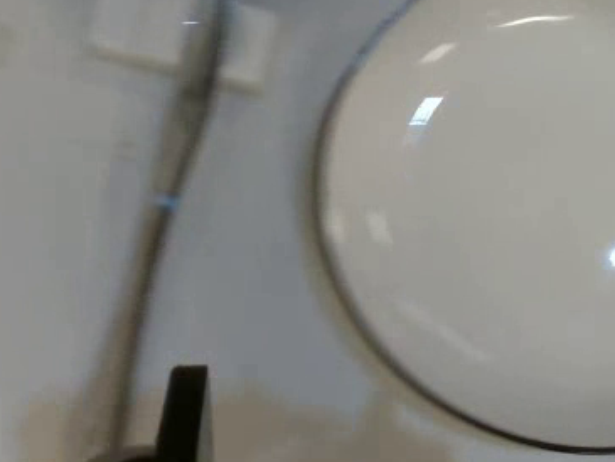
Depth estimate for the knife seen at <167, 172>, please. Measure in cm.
The distance from the camera to the knife seen at <167, 172> is 41.4 cm.
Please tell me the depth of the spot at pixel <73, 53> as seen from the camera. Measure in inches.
From the lens, the spot at pixel <73, 53> is about 16.6 in away.
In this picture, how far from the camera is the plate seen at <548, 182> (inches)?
From the lens, the plate seen at <548, 182> is about 15.7 in away.
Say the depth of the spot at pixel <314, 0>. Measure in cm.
The spot at pixel <314, 0> has a depth from the camera of 41.6 cm.
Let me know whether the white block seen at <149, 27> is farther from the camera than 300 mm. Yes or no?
yes
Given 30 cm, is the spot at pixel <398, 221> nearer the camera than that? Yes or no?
no
